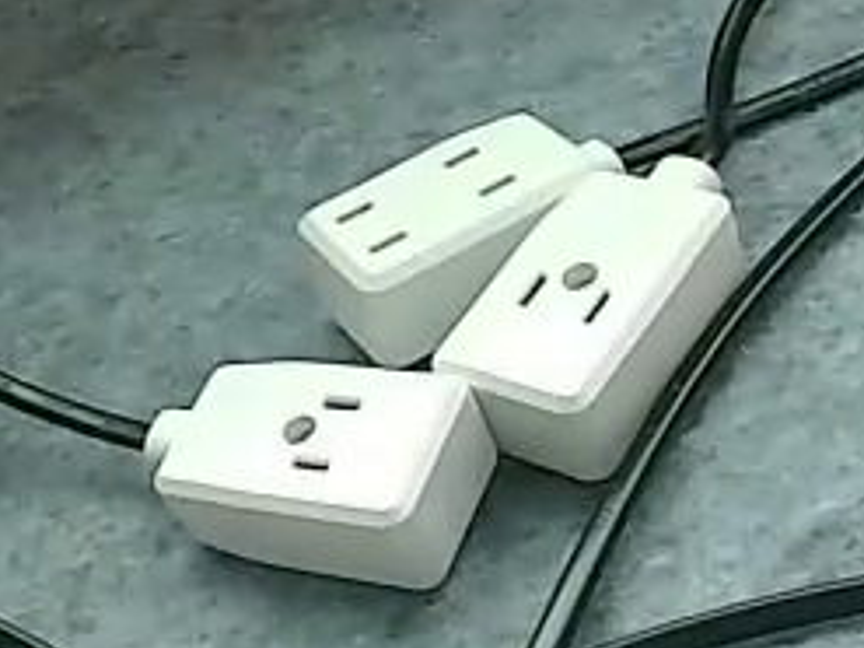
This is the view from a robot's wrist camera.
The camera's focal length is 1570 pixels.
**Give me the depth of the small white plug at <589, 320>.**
0.240 m

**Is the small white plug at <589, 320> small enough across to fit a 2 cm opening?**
Nope

